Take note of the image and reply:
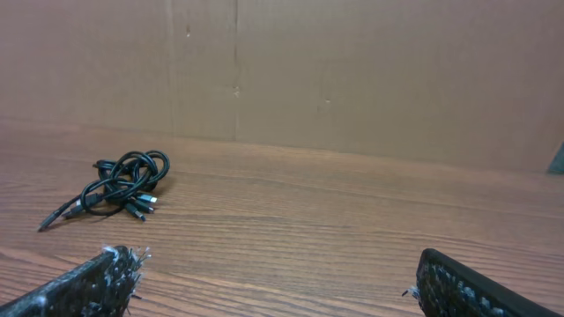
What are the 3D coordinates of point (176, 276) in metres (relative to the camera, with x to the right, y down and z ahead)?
(-0.111, 0.129, 0.308)

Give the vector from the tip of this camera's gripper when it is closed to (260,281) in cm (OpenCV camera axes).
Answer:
(-2.0, 9.9, 21.3)

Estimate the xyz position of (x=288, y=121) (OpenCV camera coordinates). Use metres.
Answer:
(0.019, -0.075, 0.617)

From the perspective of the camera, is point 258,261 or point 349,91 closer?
point 258,261

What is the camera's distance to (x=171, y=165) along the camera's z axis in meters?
0.529

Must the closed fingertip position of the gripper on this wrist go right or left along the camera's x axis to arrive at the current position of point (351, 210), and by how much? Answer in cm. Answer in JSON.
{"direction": "right", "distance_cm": 10.8}

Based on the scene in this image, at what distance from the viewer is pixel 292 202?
0.443 m

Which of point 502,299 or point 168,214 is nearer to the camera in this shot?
point 502,299

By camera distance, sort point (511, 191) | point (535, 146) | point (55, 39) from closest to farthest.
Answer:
point (511, 191) → point (535, 146) → point (55, 39)

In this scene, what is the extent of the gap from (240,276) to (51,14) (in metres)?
0.666

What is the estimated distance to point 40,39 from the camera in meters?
0.612

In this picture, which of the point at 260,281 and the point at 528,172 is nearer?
the point at 260,281

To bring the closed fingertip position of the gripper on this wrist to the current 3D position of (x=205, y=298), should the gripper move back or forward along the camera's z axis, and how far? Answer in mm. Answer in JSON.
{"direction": "forward", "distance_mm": 191}

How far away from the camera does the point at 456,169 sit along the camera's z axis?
579 millimetres

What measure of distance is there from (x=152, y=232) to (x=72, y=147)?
0.351m

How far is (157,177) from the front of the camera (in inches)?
16.59

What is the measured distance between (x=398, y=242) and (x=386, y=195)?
4.48 inches

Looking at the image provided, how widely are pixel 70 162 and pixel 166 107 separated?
212 millimetres

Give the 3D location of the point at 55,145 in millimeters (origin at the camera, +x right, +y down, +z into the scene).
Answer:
(-459, -23, 580)

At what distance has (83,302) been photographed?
0.223ft

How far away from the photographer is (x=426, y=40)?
20.53 inches

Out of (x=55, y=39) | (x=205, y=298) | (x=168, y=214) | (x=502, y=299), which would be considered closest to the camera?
(x=502, y=299)

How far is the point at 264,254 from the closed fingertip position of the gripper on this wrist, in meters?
0.263

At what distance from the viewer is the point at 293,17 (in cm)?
53.4

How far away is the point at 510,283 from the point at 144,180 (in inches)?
18.71

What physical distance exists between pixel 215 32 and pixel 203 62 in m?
0.065

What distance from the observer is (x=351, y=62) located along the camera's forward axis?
55.4 centimetres
